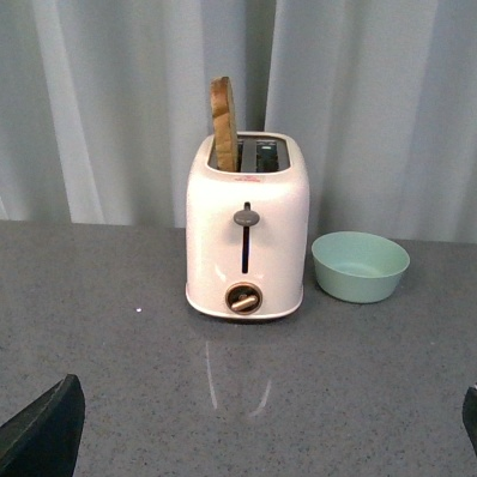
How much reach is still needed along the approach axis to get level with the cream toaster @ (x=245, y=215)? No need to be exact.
The cream toaster @ (x=245, y=215) is 341 millimetres ahead.
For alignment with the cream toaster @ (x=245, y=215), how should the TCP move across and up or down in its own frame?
It's 8 millimetres right and 88 millimetres down.
